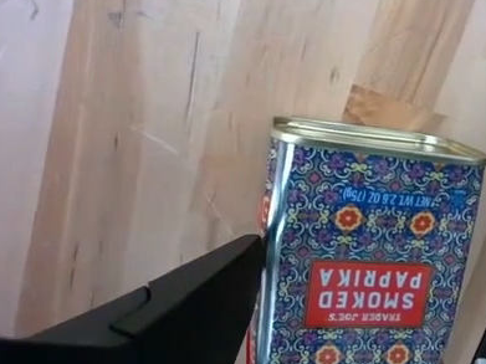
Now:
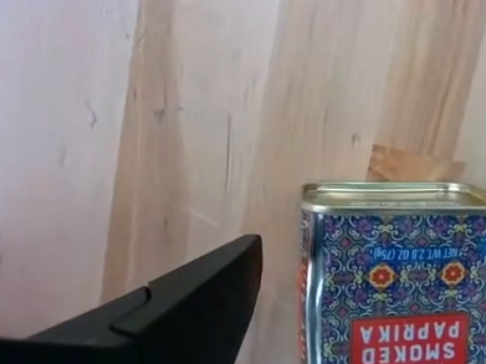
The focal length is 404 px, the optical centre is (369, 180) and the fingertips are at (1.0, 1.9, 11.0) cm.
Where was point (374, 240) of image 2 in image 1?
[345, 179]
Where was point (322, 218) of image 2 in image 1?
[292, 148]
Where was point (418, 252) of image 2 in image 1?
[389, 197]
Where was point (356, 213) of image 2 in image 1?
[329, 147]
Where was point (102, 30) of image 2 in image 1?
out of view
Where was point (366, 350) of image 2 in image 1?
[323, 293]
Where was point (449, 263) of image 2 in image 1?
[420, 213]
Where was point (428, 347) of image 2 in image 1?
[387, 295]
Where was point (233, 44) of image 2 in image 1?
out of view
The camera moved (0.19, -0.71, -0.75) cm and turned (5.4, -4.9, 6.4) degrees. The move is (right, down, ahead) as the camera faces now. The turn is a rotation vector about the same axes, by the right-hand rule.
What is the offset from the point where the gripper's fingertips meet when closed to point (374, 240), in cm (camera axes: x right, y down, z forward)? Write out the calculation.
In image 1: (345, 179)
Lens distortion: small
With the camera's turn undone = (345, 179) rotated by (-5.4, 4.9, -6.4) degrees = (382, 218)
Shift in y = 218 - 240 = -22 px
Pixels from centre = 218 - 180 = 38 px
Depth = (focal length * move down - pixels from centre * move ahead) / shift = (404 * (-0.71) - 38 * (-0.75)) / (-22) = (-286.84 - (-28.5)) / (-22) = -258.34 / (-22) = 11.7 cm
Right of the camera = (x - centre x) * depth / focal length = (374 - 369) * 11.7 / 404 = 0.1 cm
Down from the camera = (y - centre y) * depth / focal length = (240 - 180) * 11.7 / 404 = 1.7 cm
From the fingertips = (right, down, depth) - fingertips = (0.1, 1.7, 11.7) - (1.0, 1.9, 11.0) = (-0.9, -0.2, 0.7) cm
Would the fingertips close on that exact spot? maybe
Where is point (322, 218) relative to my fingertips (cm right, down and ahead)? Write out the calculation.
In image 1: (292, 148)
Lens distortion: small
With the camera's turn undone = (292, 148) rotated by (-5.4, 4.9, -6.4) degrees = (326, 193)
Shift in y = 193 - 218 = -25 px
Pixels from centre = 193 - 180 = 13 px
Depth = (focal length * move down - pixels from centre * move ahead) / shift = (404 * (-0.71) - 13 * (-0.75)) / (-25) = (-286.84 - (-9.75)) / (-25) = -277.09 / (-25) = 11.1 cm
Right of the camera = (x - centre x) * depth / focal length = (322 - 369) * 11.1 / 404 = -1.3 cm
Down from the camera = (y - centre y) * depth / focal length = (218 - 180) * 11.1 / 404 = 1.0 cm
From the fingertips = (right, down, depth) - fingertips = (-1.3, 1.0, 11.1) - (1.0, 1.9, 11.0) = (-2.3, -0.9, 0.1) cm
Would the fingertips close on that exact spot? maybe
